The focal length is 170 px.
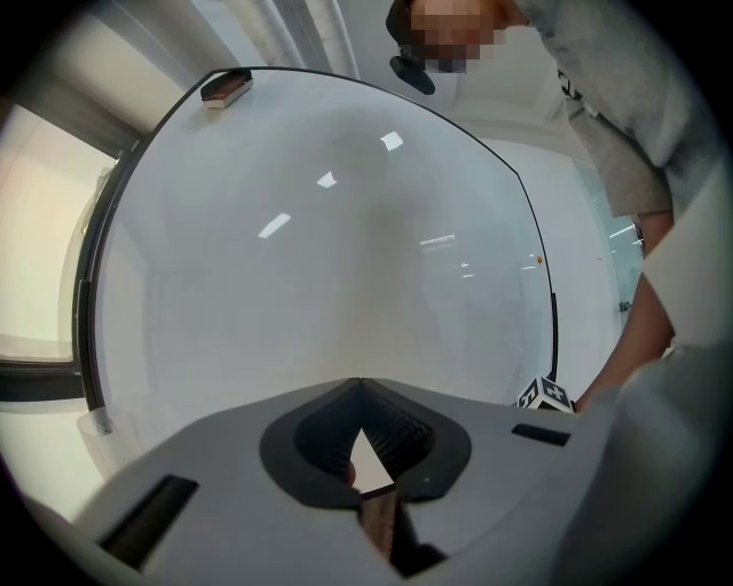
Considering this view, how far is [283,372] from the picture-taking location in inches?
7.20

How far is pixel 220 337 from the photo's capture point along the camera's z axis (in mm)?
162

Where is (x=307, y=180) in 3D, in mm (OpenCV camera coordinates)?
(-81, -158, 207)

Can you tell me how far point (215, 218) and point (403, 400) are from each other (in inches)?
10.59

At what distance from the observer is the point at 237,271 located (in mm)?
174

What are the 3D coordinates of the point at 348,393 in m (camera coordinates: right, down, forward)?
(-0.010, 0.057, 0.091)

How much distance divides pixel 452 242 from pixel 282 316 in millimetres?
296

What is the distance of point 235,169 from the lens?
174 mm

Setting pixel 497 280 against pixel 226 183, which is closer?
pixel 226 183

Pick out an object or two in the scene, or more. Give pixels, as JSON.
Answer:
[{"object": "small dark block", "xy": [225, 88]}]

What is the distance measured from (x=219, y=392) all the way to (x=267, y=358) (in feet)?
0.262

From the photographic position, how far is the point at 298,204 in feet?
0.662

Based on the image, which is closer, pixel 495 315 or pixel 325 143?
pixel 325 143

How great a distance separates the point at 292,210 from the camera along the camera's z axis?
199mm

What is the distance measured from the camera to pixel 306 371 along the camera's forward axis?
0.192 meters

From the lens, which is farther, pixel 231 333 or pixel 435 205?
pixel 435 205

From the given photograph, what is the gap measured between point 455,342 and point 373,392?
0.242 metres

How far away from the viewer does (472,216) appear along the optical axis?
0.317 metres
